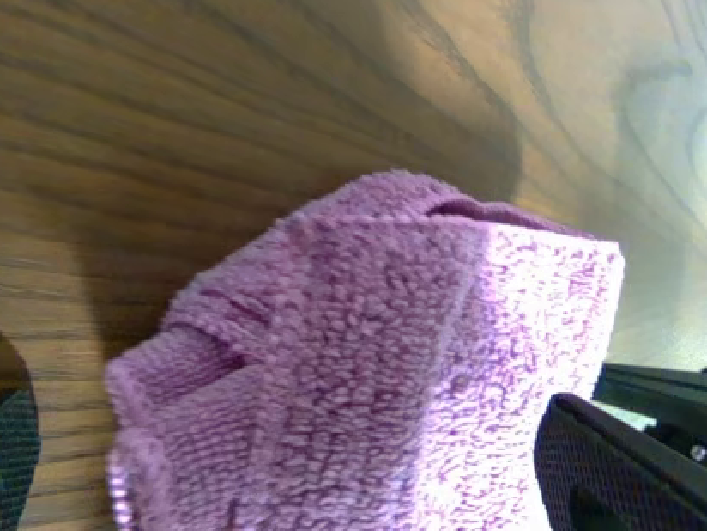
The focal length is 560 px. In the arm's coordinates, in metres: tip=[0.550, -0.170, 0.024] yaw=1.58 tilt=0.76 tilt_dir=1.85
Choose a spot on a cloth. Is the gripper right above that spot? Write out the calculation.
Cloth: pixel (354, 365)
Where the gripper would land: (275, 420)
Gap right in the image ~ 0.013 m
Gap up in the image ~ 0.008 m
Image right, in the arm's axes = (cos(yaw), sin(yaw)) = (cos(1.58), sin(1.58)) = (-0.009, 1.000)
Image up, in the arm's axes = (-sin(yaw), cos(yaw)) = (-1.000, -0.009)
Move = gap right * image right + gap up * image up = 0.013 * (-0.009, 1.000) + 0.008 * (-1.000, -0.009) = (-0.008, 0.013) m
Goal = tip + move = (0.550, -0.170) + (-0.008, 0.013) = (0.542, -0.157) m
Length of the move = sqrt((-0.008)**2 + 0.013**2) = 0.015 m
Lined up (within 0.02 m)? 0.015 < 0.02, so yes
